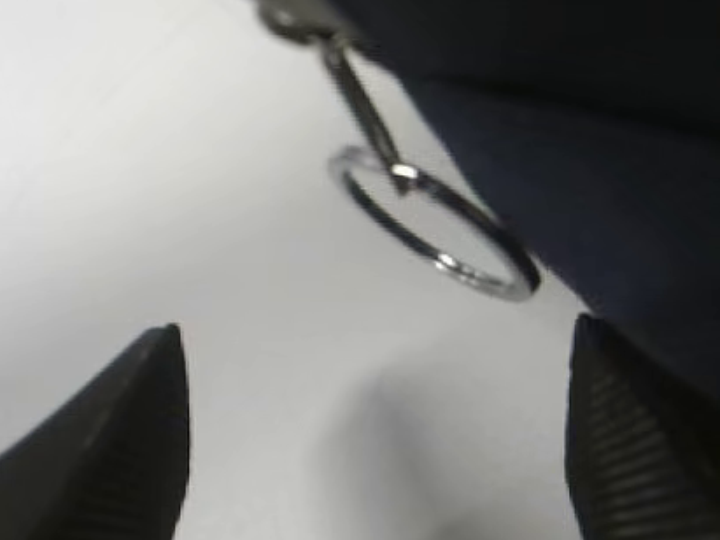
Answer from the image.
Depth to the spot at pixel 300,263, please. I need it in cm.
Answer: The camera is 18.5 centimetres from the spot at pixel 300,263.
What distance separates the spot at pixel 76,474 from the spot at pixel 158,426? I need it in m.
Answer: That's roughly 0.023 metres.
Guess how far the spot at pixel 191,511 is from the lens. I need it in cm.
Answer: About 17.1 centimetres from the camera.
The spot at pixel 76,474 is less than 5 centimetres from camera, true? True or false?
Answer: False
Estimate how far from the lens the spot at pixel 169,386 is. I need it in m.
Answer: Its depth is about 0.110 metres.
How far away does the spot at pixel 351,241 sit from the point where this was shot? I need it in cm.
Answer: Maybe 18.3 centimetres.
